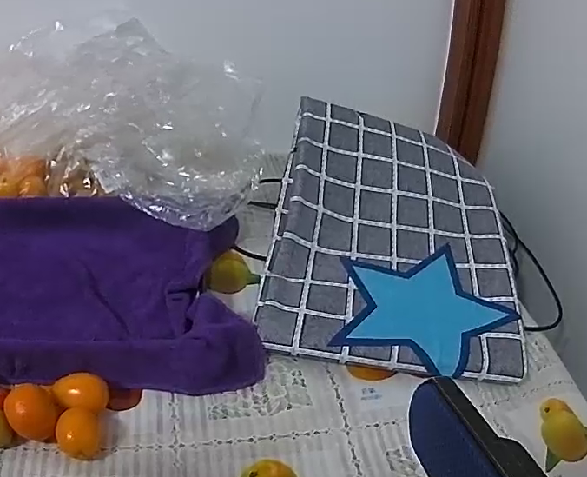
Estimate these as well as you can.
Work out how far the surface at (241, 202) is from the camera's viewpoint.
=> 514 mm
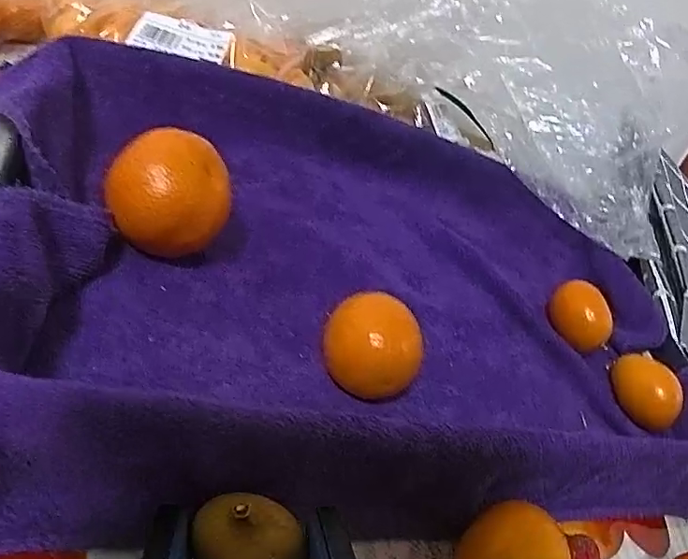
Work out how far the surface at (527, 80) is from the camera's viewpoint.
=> 378 mm
